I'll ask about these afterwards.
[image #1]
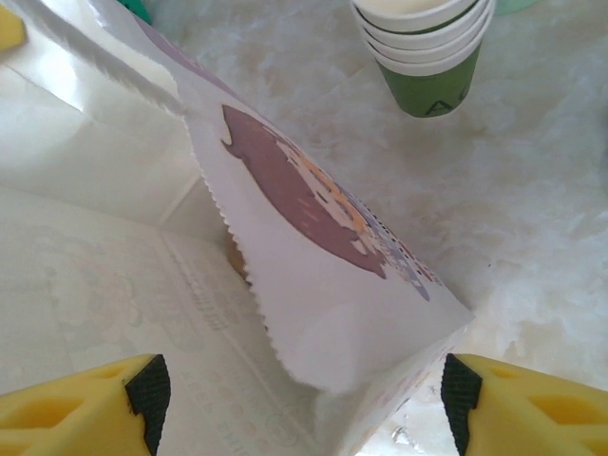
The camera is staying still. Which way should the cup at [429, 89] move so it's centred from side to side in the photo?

Left

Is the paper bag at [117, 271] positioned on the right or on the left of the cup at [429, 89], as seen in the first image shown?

Left

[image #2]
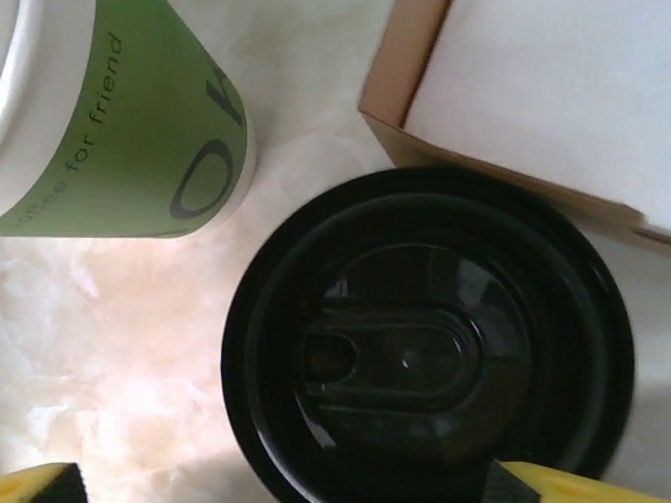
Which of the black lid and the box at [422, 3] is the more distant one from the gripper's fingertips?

The box

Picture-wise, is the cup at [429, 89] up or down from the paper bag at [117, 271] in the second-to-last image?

Up

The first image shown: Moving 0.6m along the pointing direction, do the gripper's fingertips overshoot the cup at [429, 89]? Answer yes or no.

Yes

